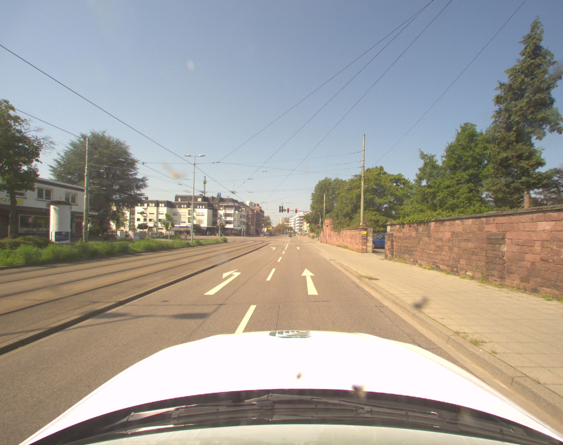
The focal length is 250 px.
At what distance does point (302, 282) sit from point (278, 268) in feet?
11.7

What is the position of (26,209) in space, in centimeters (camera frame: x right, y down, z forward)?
(-2670, -129, 2717)

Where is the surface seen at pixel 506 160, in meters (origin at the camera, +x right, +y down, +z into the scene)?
(11.66, -3.16, 13.02)

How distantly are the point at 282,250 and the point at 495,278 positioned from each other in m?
18.6

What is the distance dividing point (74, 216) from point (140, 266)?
28763 millimetres

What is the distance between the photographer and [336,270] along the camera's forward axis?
1073 cm

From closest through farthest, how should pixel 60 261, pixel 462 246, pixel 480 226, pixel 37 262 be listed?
pixel 480 226 < pixel 462 246 < pixel 37 262 < pixel 60 261

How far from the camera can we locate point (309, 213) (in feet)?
179

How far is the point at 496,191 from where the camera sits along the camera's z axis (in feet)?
43.6

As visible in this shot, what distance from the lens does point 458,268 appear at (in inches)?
317

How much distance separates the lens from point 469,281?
7.30m

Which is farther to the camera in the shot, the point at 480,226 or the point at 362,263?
the point at 362,263

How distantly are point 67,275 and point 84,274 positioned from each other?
18.4 inches

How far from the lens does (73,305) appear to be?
556 cm

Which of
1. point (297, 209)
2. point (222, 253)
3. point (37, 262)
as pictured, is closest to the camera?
point (37, 262)

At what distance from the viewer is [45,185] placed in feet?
96.0

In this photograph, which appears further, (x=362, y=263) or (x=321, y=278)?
(x=362, y=263)

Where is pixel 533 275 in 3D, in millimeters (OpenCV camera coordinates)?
(5758, 1193, 5623)

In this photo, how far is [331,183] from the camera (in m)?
55.7

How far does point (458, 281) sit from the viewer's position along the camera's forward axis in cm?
742

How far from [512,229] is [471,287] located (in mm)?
1740

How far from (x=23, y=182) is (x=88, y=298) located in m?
20.0

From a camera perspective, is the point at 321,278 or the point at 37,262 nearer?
the point at 321,278
